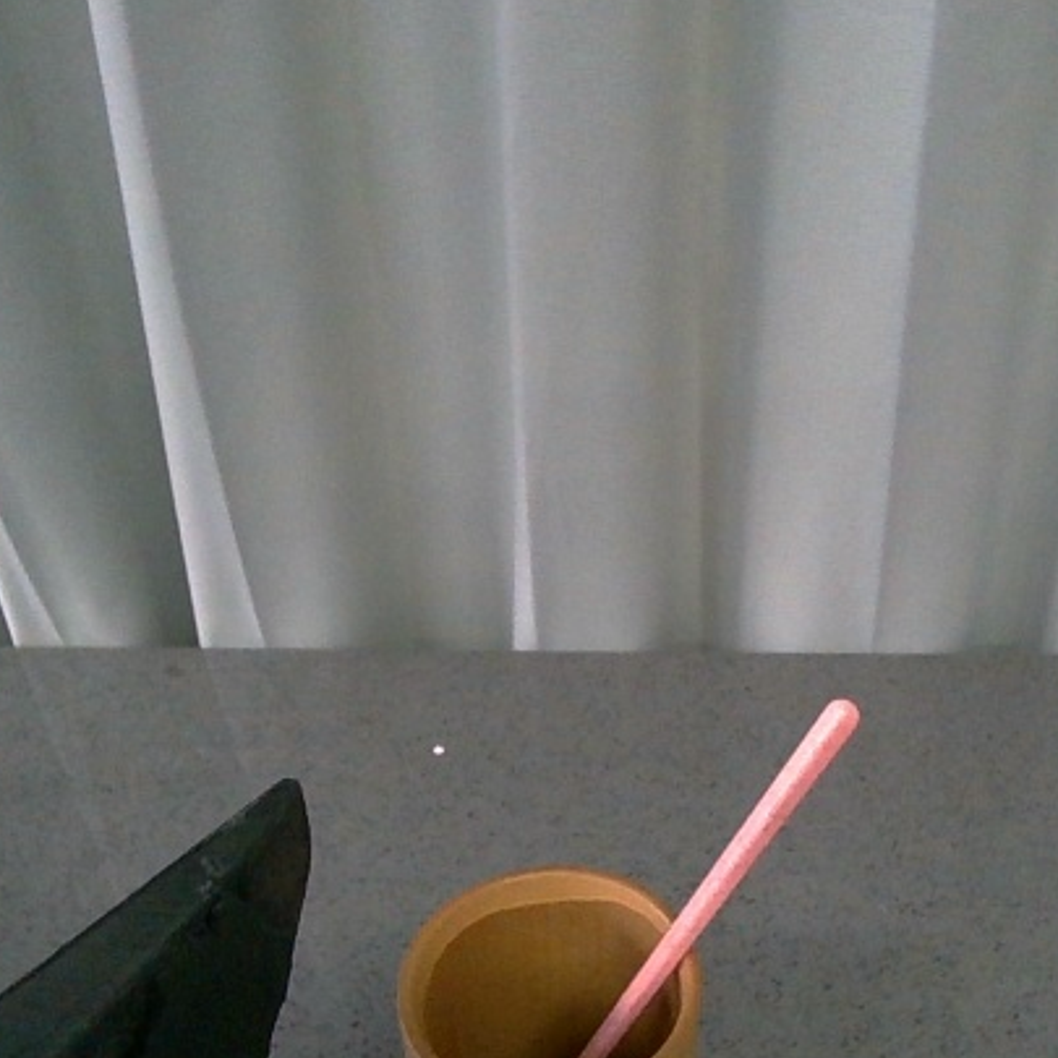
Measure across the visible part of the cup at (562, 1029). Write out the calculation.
Physical size ~ 7.7 cm
Edges: (400, 1029), (696, 1029)
Size in pixels = 696 - 400 = 296 px
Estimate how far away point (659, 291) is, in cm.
54.7
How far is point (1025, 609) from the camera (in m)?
0.672
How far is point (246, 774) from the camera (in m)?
0.566
